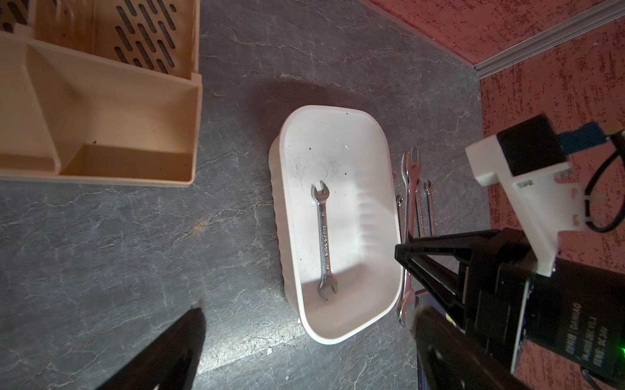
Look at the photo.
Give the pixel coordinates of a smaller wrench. <324, 236>
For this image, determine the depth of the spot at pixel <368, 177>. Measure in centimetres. Roughly 33 centimeters
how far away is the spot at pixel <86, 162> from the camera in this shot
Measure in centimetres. Roughly 19 centimeters
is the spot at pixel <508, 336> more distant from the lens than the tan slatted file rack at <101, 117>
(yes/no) No
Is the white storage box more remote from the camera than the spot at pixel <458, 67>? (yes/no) No
